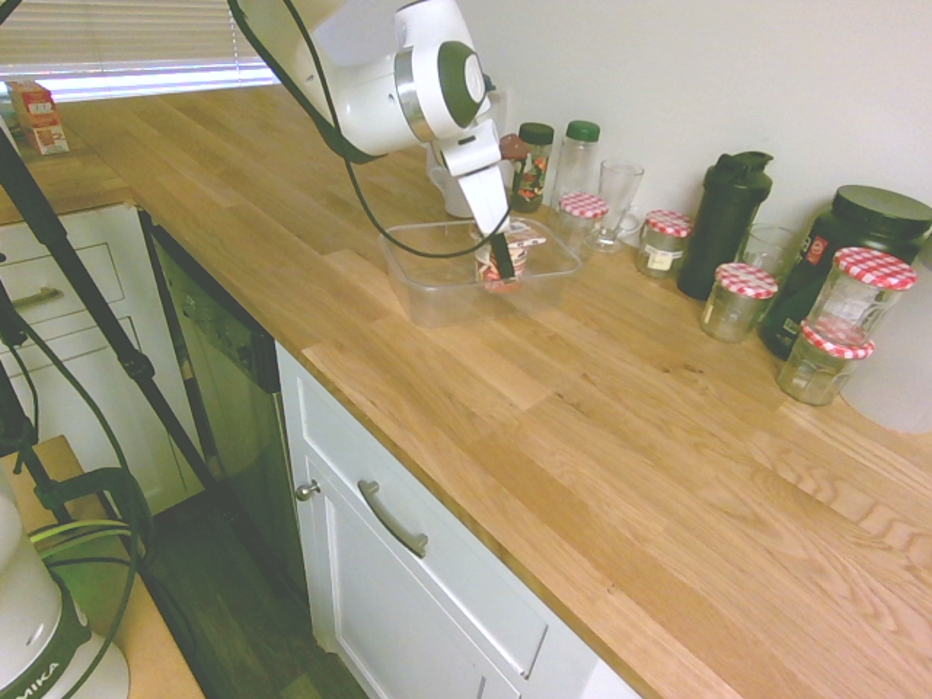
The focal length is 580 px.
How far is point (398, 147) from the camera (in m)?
0.626
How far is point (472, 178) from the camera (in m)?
0.667
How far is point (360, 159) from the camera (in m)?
0.643
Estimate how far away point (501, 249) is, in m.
0.761
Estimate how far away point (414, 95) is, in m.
0.570
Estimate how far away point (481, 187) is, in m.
0.666
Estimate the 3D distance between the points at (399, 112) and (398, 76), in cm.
3.3
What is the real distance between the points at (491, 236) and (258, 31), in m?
0.365
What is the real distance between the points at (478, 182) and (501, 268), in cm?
14.8
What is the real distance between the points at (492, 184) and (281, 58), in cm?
26.2
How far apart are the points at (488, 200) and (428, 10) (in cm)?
20.4
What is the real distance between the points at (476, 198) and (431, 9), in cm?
19.9
